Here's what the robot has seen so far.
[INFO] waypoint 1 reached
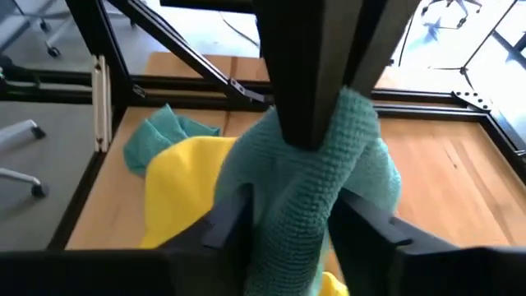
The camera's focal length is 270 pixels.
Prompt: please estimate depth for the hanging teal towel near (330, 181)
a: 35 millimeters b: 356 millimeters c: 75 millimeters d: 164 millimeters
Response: c

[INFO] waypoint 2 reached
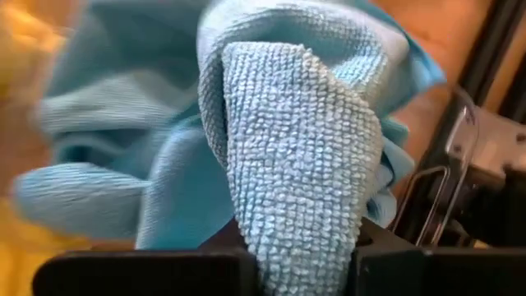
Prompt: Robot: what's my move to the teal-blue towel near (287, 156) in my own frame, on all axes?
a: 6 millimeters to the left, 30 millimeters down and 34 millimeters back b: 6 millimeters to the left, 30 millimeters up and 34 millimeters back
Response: b

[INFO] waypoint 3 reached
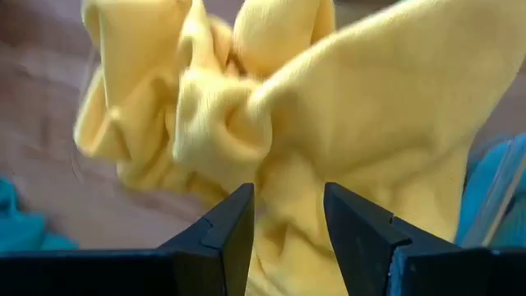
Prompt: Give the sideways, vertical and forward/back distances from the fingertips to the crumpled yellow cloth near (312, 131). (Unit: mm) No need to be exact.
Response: 12 millimeters to the right, 16 millimeters up and 35 millimeters forward.

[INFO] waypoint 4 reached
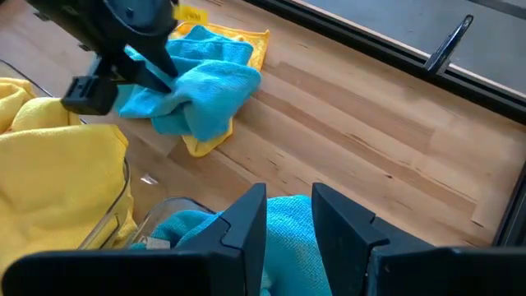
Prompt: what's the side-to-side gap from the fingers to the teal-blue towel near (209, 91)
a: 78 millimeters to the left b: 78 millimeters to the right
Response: a

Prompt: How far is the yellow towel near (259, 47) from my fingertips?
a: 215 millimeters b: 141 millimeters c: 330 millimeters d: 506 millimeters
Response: c

